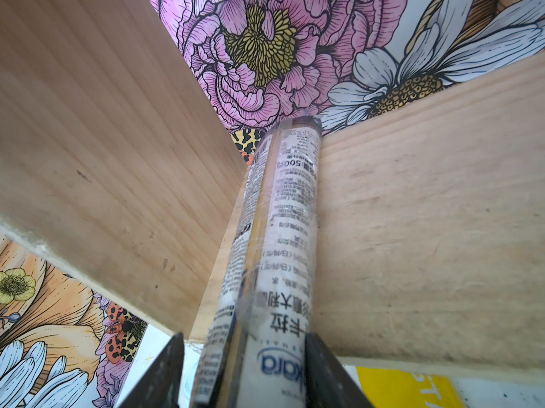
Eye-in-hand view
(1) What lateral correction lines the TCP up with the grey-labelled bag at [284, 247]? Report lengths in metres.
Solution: 0.024 metres to the right
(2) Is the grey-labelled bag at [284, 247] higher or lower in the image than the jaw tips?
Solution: higher
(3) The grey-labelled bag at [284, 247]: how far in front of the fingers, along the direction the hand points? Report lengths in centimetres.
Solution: 4.3 centimetres
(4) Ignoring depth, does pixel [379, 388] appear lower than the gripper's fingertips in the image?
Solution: yes
